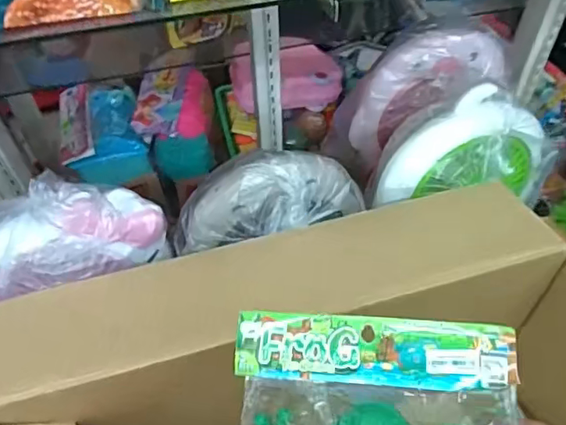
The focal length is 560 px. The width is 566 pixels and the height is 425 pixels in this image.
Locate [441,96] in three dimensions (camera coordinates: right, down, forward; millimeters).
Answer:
(225, -164, 787)

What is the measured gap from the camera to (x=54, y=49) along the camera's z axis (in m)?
1.239

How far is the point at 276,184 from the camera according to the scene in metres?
0.634

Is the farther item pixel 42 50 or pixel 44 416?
pixel 42 50

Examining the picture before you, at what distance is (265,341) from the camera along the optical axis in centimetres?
39.7

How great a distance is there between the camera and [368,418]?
354 millimetres

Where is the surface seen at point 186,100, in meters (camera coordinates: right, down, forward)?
(-0.190, -0.221, 1.096)

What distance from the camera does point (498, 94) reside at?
2.239 ft

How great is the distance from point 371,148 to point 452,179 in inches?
7.08

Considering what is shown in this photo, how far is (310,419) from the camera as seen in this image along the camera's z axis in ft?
1.250

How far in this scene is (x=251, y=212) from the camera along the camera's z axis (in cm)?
64.5

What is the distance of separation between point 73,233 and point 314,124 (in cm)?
64.7

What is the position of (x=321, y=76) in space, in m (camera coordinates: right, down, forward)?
(0.076, -0.269, 1.097)

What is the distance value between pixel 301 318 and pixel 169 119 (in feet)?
2.451

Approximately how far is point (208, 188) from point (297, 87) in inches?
19.73

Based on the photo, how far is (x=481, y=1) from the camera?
97.1 centimetres

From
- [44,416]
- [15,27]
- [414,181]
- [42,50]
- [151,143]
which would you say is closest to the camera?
[15,27]

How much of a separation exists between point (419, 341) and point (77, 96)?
976 millimetres

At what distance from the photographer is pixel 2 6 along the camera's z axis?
39.3cm

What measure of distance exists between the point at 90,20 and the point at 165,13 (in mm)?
58

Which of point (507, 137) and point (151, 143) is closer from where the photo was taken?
point (507, 137)

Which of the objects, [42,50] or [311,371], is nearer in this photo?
[311,371]

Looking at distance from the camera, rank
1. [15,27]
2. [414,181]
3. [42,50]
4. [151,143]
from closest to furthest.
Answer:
[15,27]
[414,181]
[151,143]
[42,50]
